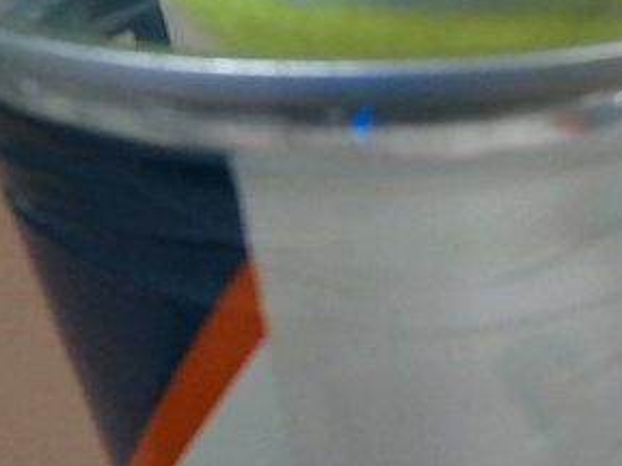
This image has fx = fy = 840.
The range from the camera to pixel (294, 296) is 7.1 centimeters.
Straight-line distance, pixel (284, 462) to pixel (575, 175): 3.8 centimeters.
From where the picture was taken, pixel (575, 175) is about 6.7 centimeters away.
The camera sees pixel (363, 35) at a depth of 7.7 centimeters.
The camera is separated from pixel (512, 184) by 6.6 centimeters.
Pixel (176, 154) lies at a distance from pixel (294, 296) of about 1.5 centimeters.
